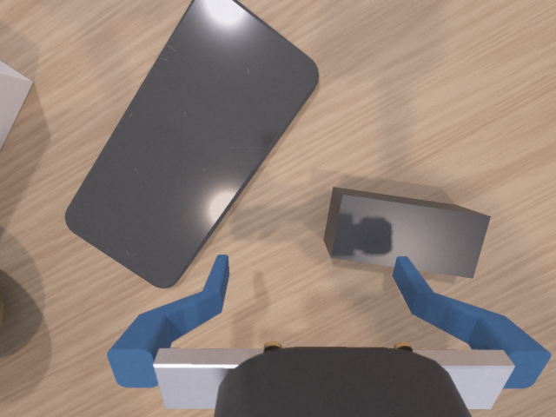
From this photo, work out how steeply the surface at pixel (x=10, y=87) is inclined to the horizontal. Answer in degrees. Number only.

90

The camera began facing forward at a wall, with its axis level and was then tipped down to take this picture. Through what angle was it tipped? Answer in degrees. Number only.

79

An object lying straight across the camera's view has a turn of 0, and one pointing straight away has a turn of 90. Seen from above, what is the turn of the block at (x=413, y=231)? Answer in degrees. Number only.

8

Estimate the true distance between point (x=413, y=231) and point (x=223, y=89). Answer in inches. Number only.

5

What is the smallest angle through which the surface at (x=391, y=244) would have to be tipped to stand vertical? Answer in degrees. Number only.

90

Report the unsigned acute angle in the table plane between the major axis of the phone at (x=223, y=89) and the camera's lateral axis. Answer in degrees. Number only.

54

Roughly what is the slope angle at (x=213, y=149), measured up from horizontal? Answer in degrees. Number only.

0

